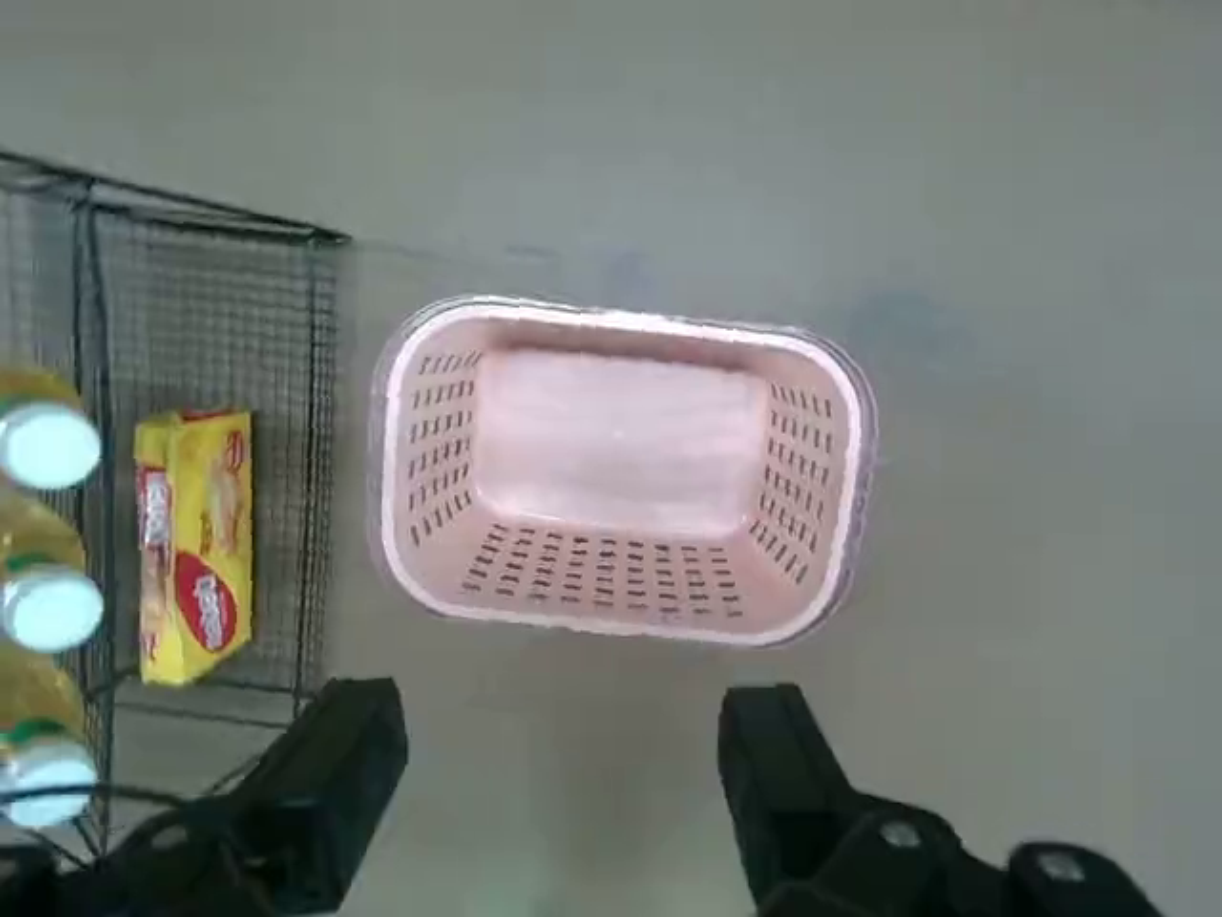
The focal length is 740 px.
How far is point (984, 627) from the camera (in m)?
0.640
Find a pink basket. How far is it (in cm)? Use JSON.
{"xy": [617, 572], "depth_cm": 54.8}
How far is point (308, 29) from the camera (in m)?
0.557
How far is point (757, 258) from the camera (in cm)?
58.6
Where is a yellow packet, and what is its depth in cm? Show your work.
Location: (193, 543)
Edges: (194, 414), (199, 679)
Size in pixels = √((199 - 194)² + (679 - 414)²) = 265 px
Real size ≈ 20.6 cm
Distance from the camera = focal length × real size / size in pixels = 740 × 20.6 / 265 = 57.5 cm
